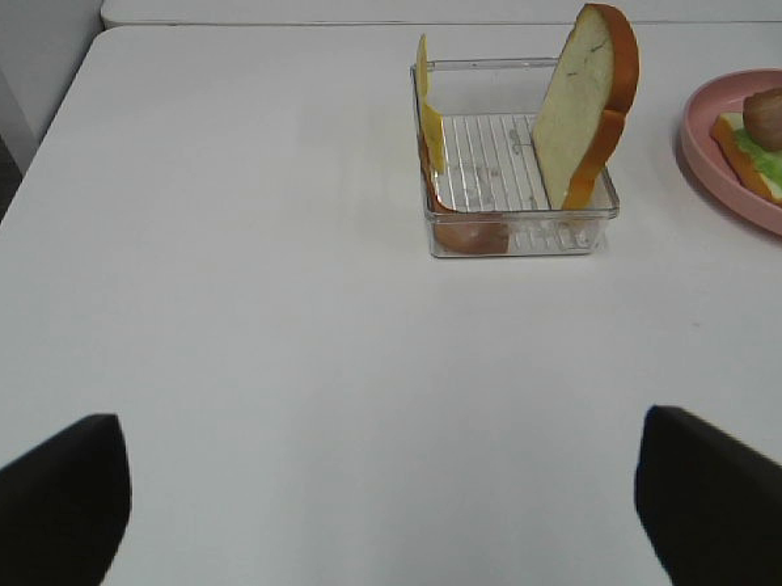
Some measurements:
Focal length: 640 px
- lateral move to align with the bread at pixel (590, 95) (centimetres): right: 15
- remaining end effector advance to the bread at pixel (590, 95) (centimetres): 36
